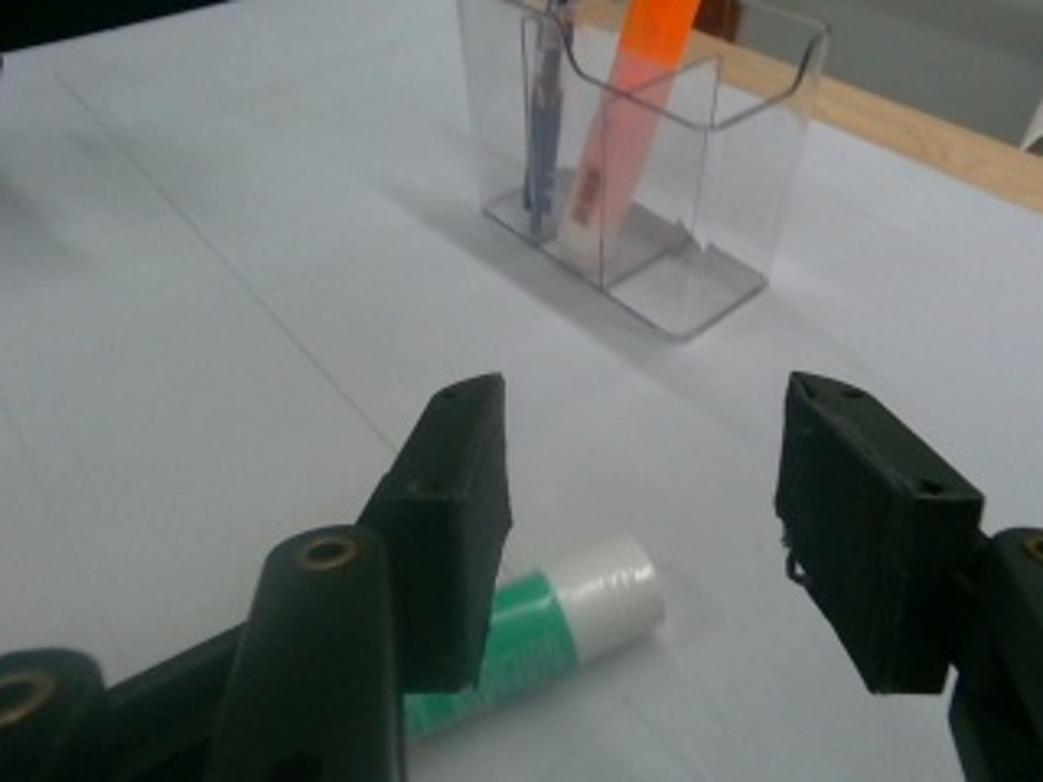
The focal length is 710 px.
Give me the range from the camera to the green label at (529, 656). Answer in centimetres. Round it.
Roughly 17 centimetres
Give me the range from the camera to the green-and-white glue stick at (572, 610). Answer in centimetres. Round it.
Roughly 17 centimetres
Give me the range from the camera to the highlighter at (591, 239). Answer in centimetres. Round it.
Roughly 27 centimetres
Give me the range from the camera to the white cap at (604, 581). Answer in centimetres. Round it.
Roughly 17 centimetres
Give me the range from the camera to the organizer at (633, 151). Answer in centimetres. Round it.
Roughly 23 centimetres
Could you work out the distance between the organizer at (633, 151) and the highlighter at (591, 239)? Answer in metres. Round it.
Roughly 0.05 metres
